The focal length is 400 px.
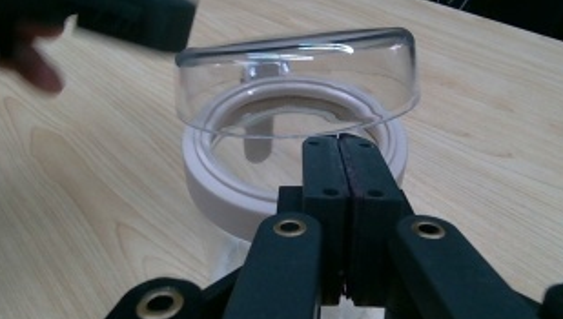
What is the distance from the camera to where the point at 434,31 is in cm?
42.4

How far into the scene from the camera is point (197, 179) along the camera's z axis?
121 mm

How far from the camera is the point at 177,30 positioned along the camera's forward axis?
0.150 m

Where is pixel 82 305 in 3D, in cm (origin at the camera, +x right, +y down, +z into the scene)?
(-9.4, 6.9, 19.3)

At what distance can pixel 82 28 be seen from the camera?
0.467 ft

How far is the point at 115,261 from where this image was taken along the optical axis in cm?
21.1

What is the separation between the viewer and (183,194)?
247mm

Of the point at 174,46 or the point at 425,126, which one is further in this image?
the point at 425,126

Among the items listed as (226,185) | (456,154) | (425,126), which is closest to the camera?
(226,185)

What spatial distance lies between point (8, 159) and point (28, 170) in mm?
21

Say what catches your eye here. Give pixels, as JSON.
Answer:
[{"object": "cup", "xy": [301, 108]}]

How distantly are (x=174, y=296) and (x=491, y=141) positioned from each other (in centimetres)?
28.2

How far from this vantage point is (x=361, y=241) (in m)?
0.076

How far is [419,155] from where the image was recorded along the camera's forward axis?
27.0cm

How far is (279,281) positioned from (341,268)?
0.081ft

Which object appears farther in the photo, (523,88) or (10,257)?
(523,88)

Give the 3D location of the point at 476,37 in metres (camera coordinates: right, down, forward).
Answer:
(0.211, -0.132, 0.413)

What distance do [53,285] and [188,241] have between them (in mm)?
66
